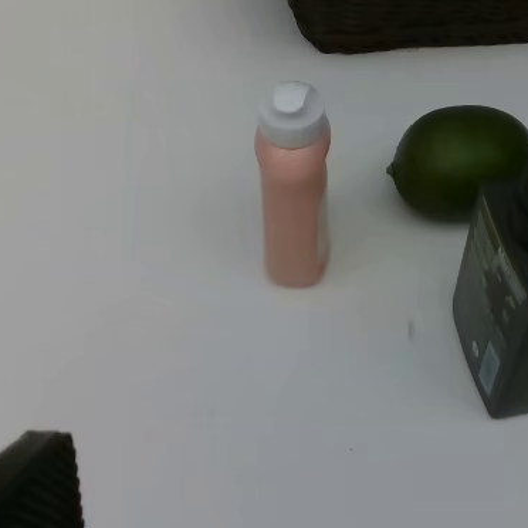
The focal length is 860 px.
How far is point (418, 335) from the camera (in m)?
0.421
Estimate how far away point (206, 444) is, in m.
0.385
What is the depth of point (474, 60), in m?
0.543
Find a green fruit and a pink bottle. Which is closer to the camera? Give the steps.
Green fruit: at (459, 146), depth ≈ 43.1 cm
Pink bottle: at (291, 135), depth ≈ 35.3 cm
Depths: 35.3 < 43.1
Answer: pink bottle
